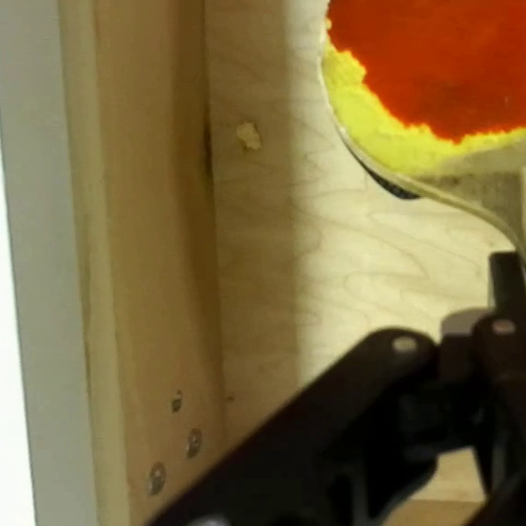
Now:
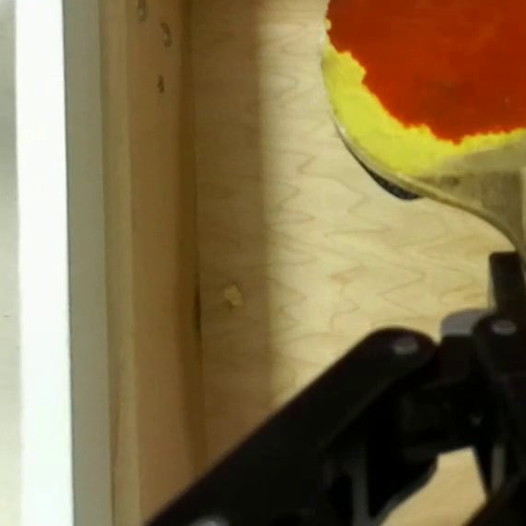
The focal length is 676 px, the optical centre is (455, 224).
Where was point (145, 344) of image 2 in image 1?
[123, 189]
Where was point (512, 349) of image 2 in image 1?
on the gripper
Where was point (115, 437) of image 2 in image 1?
[81, 300]
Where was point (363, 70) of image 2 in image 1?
moved
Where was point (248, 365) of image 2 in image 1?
[267, 219]
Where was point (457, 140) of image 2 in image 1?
moved
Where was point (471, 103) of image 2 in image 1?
moved
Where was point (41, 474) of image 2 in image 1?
out of view
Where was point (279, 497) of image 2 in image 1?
on the gripper
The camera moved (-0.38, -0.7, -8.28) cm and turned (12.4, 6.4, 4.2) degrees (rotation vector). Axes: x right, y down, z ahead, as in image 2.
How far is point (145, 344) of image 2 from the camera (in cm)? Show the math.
Match in image 1: (123, 189)
Lens distortion: small
Without the rotation = (123, 189) rotated by (-12.4, -6.4, -4.2) degrees = (20, 369)
Disparity in x = 20 - 145 = -125 px
Pixels from centre = 20 - 455 = -435 px
Depth = (focal length × move right - pixels from centre × move ahead) / disparity = (676 × (-0.38) - (-435) × (-8.28)) / (-125) = (-256.88 - 3601.8) / (-125) = -3858.68 / (-125) = 30.9 cm
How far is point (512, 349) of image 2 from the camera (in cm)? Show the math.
Match in image 1: it moves with the camera, so can't triangulate
Depth ≈ 11.9 cm
